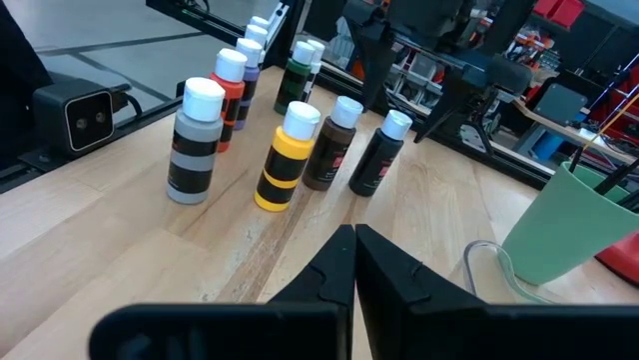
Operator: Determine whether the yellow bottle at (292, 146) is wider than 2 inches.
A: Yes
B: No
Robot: B: No
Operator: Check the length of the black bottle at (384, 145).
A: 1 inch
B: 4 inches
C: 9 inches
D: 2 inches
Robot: B: 4 inches
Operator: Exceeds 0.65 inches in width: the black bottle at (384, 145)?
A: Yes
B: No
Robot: A: Yes
